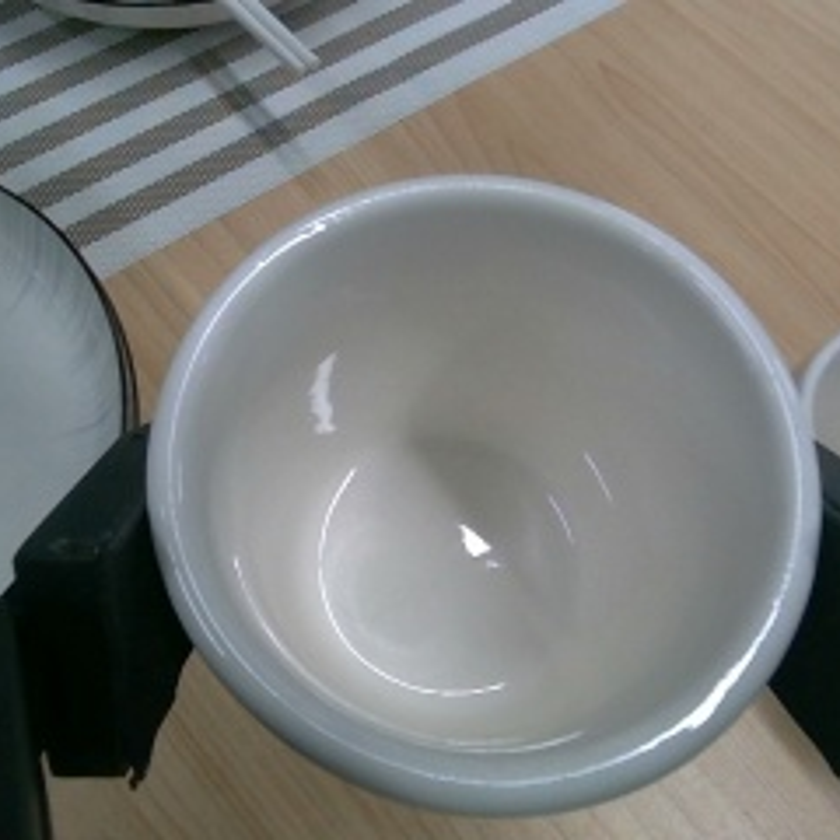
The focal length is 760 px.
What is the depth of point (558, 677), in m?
0.086
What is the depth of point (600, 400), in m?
0.088
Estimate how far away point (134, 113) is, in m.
0.280
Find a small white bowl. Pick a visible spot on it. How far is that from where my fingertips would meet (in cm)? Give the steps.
Where the fingertips would meet: at (446, 475), depth ≈ 11.2 cm
Small white bowl: at (484, 467), depth ≈ 9.7 cm
Ahead = object depth − fingertip depth = 9.7 − 11.2 = -1.5 cm
Right of the fingertips ≈ 0.4 cm
Down from the fingertips ≈ -0.2 cm
Straight-line distance = √(ahead² + right² + down²) = √((-1.5)² + 0.4² + (-0.2)²) = 1.6 cm
